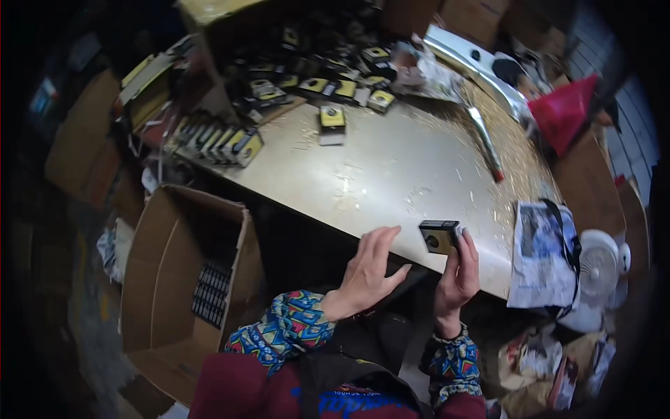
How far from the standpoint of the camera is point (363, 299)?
30.4cm

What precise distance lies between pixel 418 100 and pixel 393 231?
395mm

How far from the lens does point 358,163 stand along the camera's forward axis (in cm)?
43.9

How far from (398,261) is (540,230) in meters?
0.43

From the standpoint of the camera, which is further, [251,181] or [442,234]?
[251,181]

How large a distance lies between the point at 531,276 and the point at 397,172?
430 millimetres

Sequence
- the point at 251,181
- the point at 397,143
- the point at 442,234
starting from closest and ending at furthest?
the point at 442,234
the point at 251,181
the point at 397,143

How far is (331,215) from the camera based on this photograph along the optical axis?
39.8 cm

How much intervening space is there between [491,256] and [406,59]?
0.58 meters

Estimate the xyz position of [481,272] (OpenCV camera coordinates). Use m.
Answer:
(0.318, 0.125, 0.385)

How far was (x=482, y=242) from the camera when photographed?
40.0 cm

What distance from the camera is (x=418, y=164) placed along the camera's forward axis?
17.56 inches

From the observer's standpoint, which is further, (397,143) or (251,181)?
(397,143)

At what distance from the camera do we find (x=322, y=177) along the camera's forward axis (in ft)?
1.39

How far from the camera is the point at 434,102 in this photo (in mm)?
484

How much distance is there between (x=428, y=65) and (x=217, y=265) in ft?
3.30

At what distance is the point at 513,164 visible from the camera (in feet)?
1.55

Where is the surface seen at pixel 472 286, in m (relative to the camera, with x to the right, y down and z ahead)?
(0.194, 0.102, 0.252)

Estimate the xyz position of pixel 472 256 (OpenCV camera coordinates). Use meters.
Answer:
(0.193, 0.059, 0.261)

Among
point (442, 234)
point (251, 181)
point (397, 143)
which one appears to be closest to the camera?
point (442, 234)

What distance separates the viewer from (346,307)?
302mm

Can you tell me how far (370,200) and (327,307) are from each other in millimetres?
215
